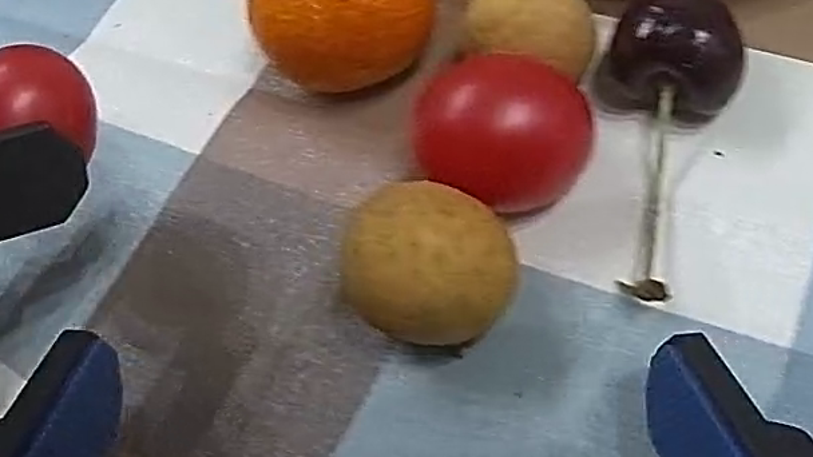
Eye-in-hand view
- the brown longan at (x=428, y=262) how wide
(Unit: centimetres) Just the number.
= 2.6
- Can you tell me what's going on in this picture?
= Several small fruits, including red, tan, orange and dark purple ones, sit on a checked cloth, with dark and blue gripper parts at the edges of the view.
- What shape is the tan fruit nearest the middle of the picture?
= It is round, almost like a ball.
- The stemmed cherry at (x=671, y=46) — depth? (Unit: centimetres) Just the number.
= 12.8
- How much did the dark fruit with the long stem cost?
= Can't tell from the photo.
